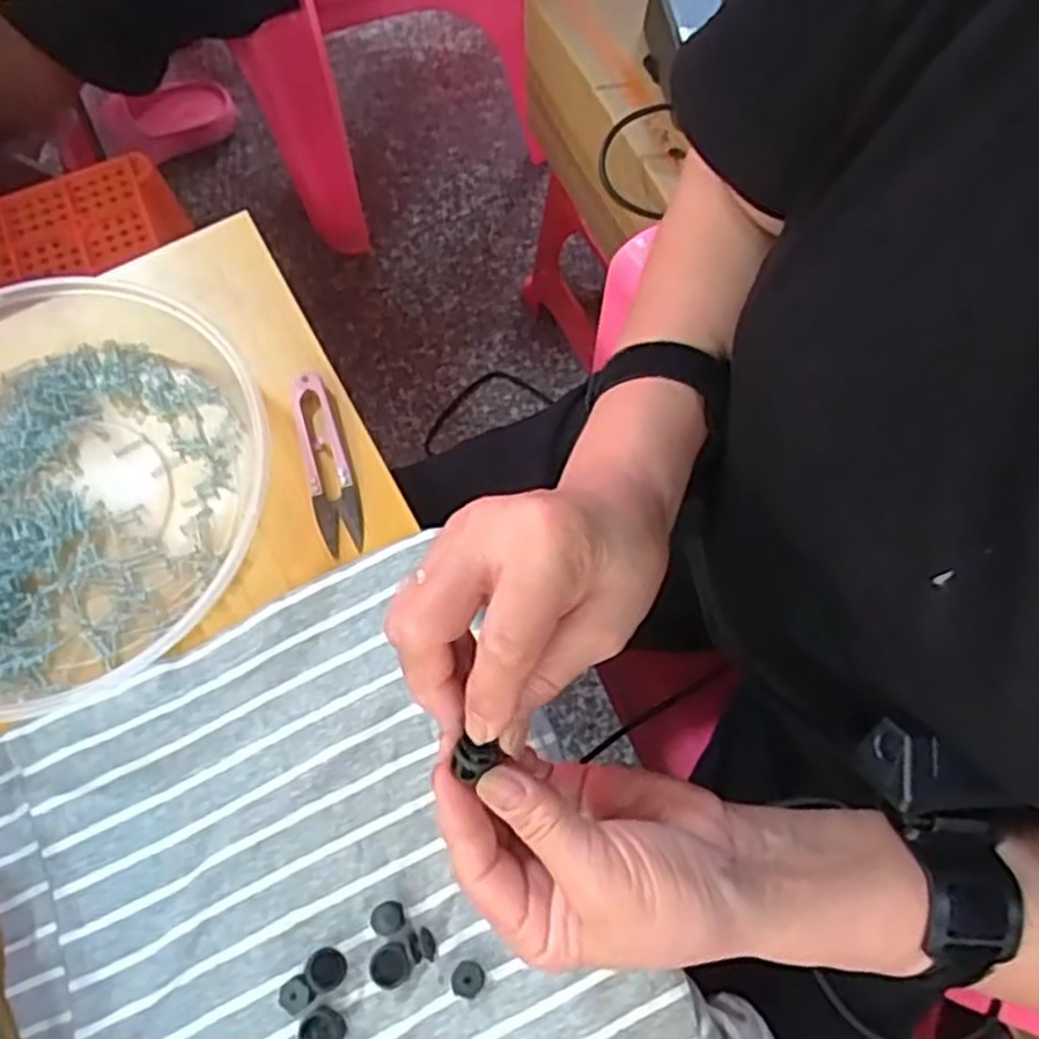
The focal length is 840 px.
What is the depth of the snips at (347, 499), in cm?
44.8
